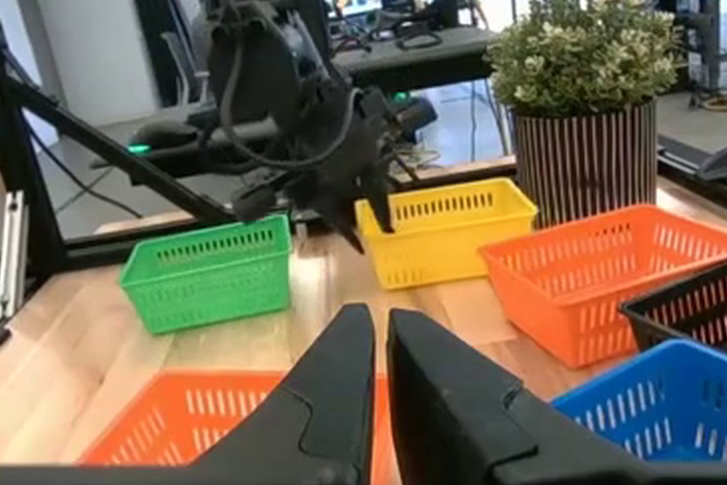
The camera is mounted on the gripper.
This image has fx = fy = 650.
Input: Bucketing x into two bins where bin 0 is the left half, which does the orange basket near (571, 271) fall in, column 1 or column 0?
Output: column 1
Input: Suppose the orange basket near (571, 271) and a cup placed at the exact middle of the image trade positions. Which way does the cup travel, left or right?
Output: right
